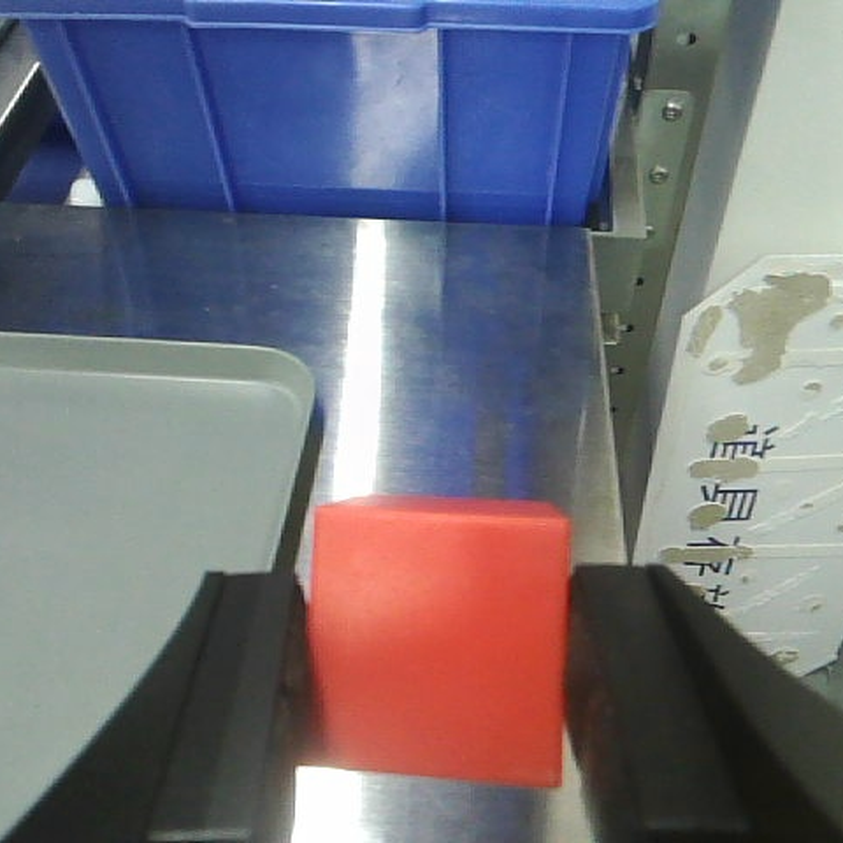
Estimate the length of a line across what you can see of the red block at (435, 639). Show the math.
Real span ≈ 3.2 cm
Edges: (310, 635), (566, 645)
Span in the image = √((566 − 310)² + (645 − 635)²) = 256 px
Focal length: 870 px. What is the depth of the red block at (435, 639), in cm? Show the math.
Distance = focal length × real span ÷ span in the image = 870 × 3.2 ÷ 256 = 10.9 cm
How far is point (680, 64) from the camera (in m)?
0.609
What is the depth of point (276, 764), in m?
0.086
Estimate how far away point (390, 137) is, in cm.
52.1
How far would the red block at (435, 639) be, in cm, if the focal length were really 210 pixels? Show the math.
Distance = focal length × real span ÷ span in the image = 210 × 3.2 ÷ 256 = 2.6 cm
